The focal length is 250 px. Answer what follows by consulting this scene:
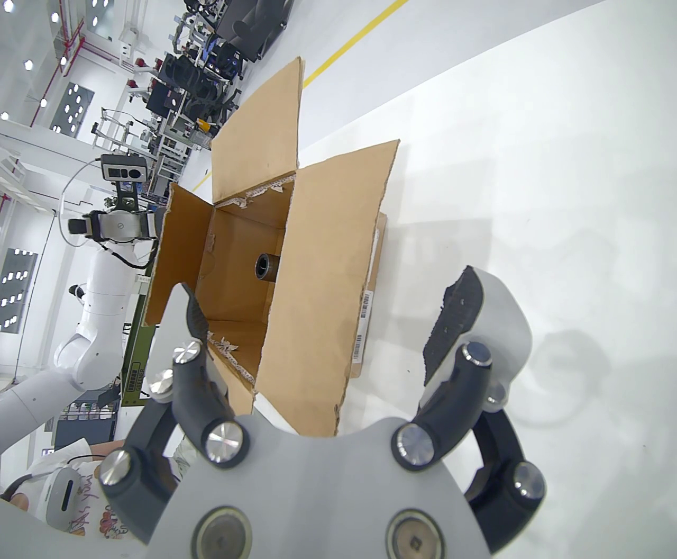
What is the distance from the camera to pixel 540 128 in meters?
0.232

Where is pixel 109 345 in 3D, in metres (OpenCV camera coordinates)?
(-0.485, 0.169, 0.533)

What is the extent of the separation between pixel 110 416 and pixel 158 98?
5357 mm

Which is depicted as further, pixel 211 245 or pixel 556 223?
pixel 211 245

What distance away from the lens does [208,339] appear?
38.0 centimetres

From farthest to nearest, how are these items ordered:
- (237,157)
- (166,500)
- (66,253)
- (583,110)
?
(66,253) → (237,157) → (583,110) → (166,500)

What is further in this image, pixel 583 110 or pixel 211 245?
pixel 211 245

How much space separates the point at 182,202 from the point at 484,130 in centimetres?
45.6

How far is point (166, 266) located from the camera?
1.377 ft

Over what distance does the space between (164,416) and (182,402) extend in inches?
0.58

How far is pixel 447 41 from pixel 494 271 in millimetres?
1406

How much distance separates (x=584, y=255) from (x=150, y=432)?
11.73 inches

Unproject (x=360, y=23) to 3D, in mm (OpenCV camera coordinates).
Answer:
(227, -1740, 1667)

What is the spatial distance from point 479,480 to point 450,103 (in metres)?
0.391

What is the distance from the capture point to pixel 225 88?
3.960 metres

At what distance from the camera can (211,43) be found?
3.680 m

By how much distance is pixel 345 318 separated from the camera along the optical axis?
171 millimetres

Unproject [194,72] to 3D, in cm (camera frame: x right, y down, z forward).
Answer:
(-200.1, -292.8, 355.2)

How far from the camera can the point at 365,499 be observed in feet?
0.158

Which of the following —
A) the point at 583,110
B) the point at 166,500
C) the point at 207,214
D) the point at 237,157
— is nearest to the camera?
the point at 166,500

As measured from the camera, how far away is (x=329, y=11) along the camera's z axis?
2120mm

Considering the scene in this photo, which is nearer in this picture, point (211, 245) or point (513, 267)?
point (513, 267)

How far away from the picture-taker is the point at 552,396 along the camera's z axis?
194mm
